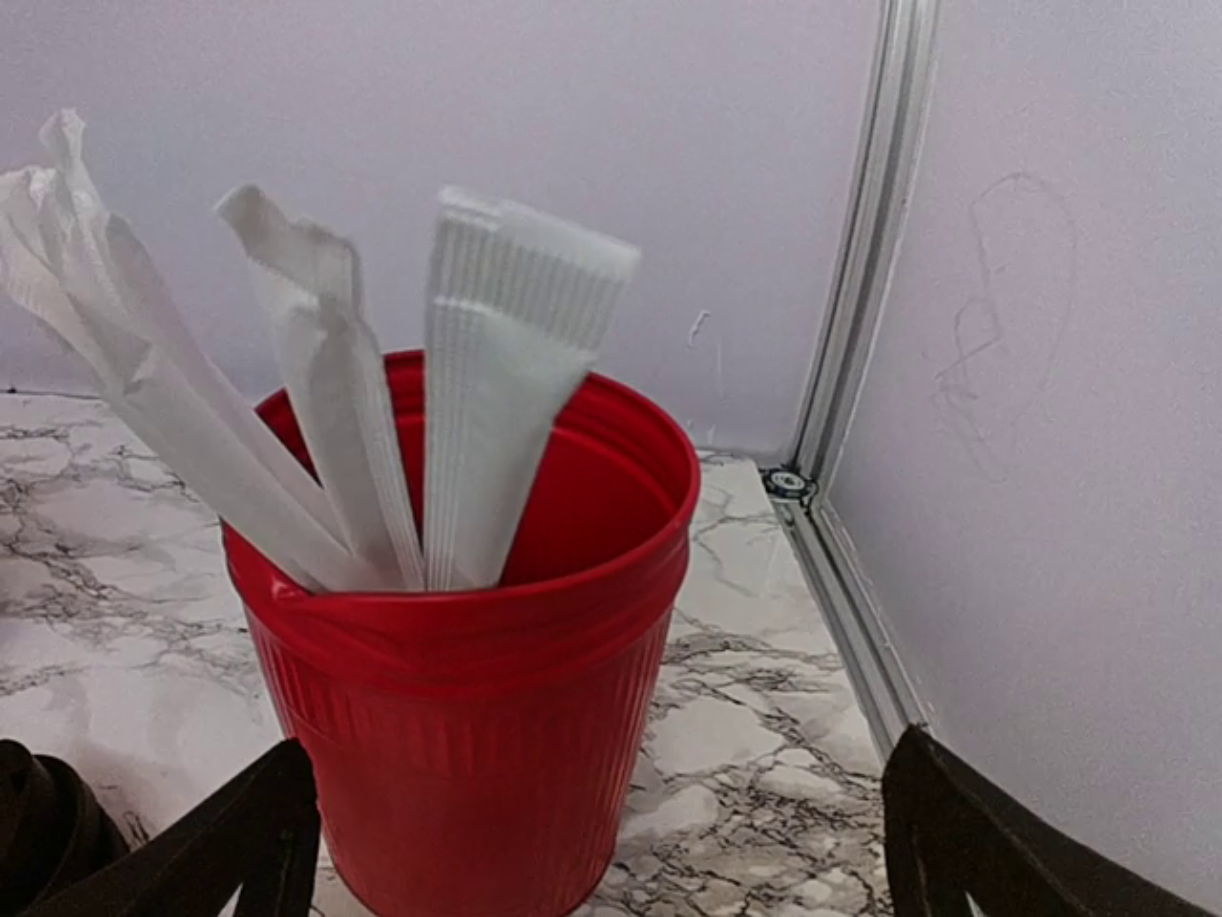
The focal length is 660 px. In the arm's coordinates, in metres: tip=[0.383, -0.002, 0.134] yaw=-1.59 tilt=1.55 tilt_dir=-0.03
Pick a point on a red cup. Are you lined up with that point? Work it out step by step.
Red cup: pixel (468, 688)
Where the gripper would land if lowered straight down: below the image
Gap right in the image: about -0.023 m
Gap up in the image: about 0.015 m
Image right, in the arm's axes = (cos(yaw), sin(yaw)) = (cos(-1.59), sin(-1.59)) = (-0.019, -1.000)
Image up, in the arm's axes = (-sin(yaw), cos(yaw)) = (1.000, -0.019)
Move = gap right * image right + gap up * image up = -0.023 * (-0.019, -1.000) + 0.015 * (1.000, -0.019) = (0.015, 0.023) m
Goal = tip + move = (0.383, -0.002) + (0.015, 0.023) = (0.398, 0.021) m
Length of the move = sqrt(0.015^2 + 0.023^2) = 0.027 m
Lined up (within 0.02 m)? 0.027 >= 0.02, so no
